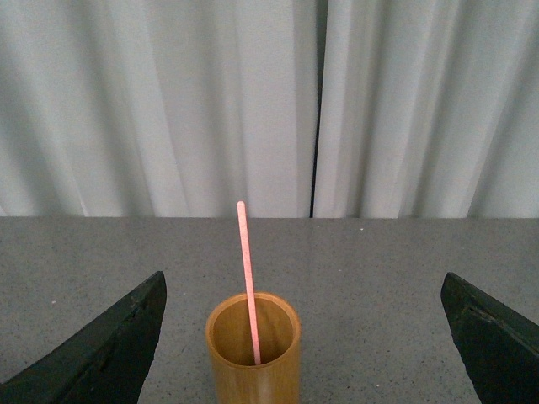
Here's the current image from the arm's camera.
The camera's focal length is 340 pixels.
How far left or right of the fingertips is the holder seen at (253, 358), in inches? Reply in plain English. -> The left/right gap between the gripper fingers and the holder seen at (253, 358) measures 1.0in to the left.
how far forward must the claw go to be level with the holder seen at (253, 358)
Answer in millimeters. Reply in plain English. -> Along the gripper's pointing direction, the holder seen at (253, 358) lies ahead of the fingertips by 140mm.
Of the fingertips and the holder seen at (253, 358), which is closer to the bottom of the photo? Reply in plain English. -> The holder seen at (253, 358) is nearer the bottom of the photo than the fingertips.
